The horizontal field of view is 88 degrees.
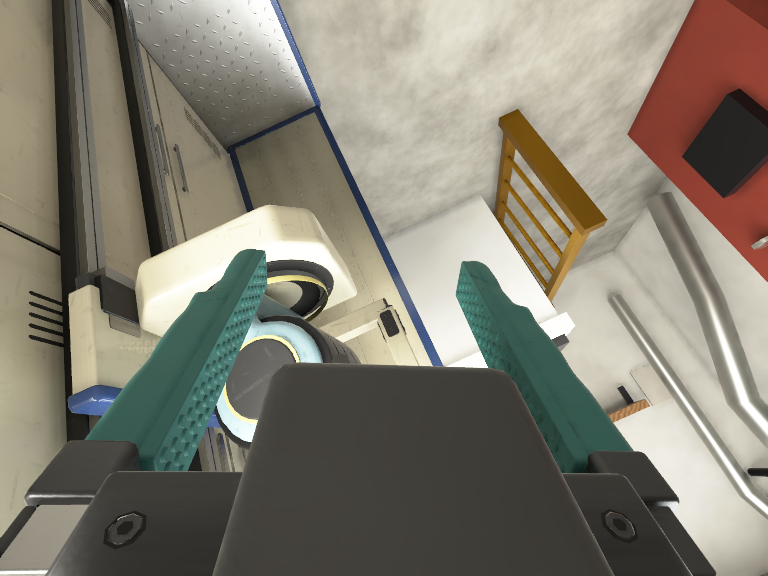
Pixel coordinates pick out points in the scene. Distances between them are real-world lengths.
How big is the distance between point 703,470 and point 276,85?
14.786 feet

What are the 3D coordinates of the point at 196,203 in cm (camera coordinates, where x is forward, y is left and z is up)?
(81.2, 38.4, 17.3)

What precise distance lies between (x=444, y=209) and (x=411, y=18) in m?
1.183

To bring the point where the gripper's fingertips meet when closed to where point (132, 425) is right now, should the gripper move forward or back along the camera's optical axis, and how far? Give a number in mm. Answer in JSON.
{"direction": "back", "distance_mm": 91}

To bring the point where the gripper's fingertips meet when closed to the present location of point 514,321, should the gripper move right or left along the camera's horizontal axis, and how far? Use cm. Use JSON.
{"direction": "right", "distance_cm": 4.9}

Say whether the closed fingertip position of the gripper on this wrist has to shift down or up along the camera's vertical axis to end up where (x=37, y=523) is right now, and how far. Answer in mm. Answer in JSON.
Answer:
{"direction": "down", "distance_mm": 41}

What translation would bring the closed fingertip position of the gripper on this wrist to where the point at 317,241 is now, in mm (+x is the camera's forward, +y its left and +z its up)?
(214, 56, 38)

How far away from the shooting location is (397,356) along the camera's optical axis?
610mm

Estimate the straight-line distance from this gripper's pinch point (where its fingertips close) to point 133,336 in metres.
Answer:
0.312

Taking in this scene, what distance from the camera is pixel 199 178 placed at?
0.896 meters

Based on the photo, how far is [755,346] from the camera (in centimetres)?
316.1

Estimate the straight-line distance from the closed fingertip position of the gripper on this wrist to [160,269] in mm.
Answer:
282

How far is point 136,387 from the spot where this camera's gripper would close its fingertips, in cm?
9.8

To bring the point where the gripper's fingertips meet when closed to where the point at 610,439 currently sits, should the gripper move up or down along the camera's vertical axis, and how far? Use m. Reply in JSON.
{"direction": "down", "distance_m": 0.039}

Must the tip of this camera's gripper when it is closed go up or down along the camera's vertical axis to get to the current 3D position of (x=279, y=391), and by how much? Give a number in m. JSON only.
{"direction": "down", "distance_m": 0.018}

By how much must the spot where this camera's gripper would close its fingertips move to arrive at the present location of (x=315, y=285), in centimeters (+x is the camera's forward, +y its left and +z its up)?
(27.4, 6.8, -0.3)

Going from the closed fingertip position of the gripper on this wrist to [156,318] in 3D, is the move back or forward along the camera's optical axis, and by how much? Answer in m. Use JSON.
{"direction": "forward", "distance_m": 0.212}

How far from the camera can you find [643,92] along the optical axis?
7.078 ft

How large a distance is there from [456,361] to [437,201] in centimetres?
91.4

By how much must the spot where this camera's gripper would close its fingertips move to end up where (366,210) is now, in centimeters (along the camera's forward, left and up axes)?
(91.5, 4.0, 20.5)
